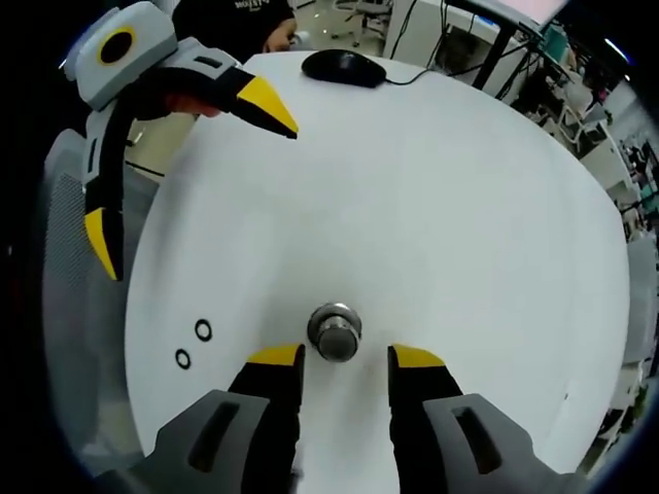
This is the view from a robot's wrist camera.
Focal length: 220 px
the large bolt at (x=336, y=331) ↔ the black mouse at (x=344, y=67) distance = 28.2 centimetres
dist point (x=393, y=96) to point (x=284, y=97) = 13.2 centimetres
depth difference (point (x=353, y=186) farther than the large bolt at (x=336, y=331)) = 9.1 centimetres
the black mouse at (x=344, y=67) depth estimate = 19.6 centimetres
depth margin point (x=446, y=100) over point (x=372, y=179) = 3.6 centimetres
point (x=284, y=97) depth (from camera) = 20.8 centimetres
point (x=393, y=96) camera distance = 21.2 centimetres
